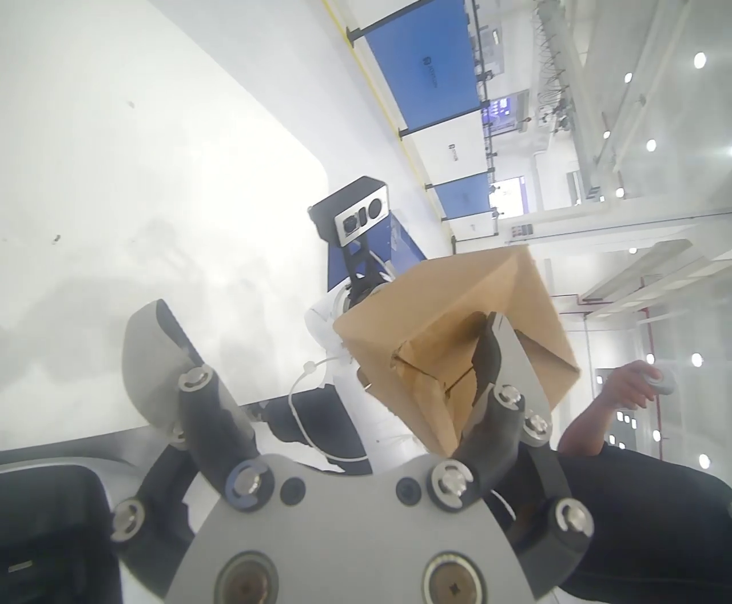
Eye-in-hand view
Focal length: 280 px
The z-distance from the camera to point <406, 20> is 7.9ft.
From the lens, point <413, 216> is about 13.4ft away.
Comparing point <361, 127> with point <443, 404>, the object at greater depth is point <361, 127>.
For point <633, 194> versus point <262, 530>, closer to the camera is point <262, 530>.
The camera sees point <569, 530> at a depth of 0.2ft.
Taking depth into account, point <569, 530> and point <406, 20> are 11.8ft apart.
